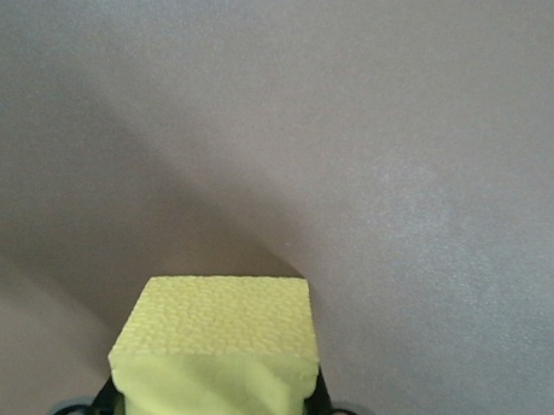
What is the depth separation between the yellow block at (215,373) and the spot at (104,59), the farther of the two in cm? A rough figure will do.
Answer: 4 centimeters
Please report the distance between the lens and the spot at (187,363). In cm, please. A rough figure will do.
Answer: 12 centimeters
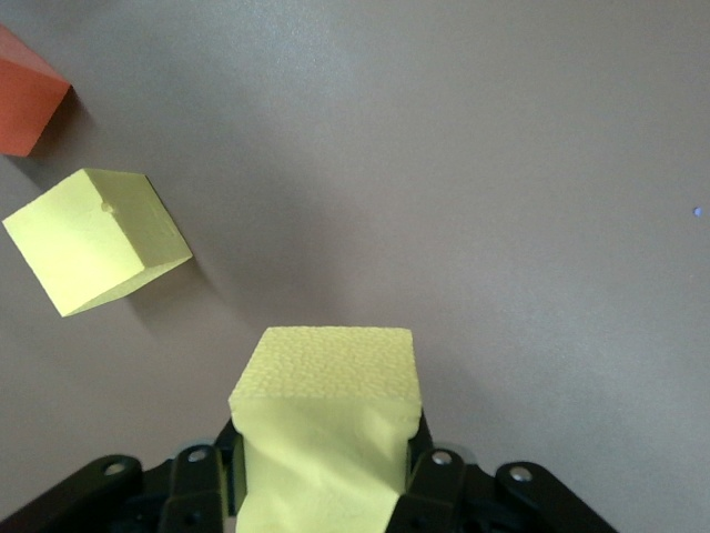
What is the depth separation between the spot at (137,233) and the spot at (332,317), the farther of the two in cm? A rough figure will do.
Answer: 5 centimeters
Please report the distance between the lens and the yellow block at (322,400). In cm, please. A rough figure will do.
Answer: 13 centimeters
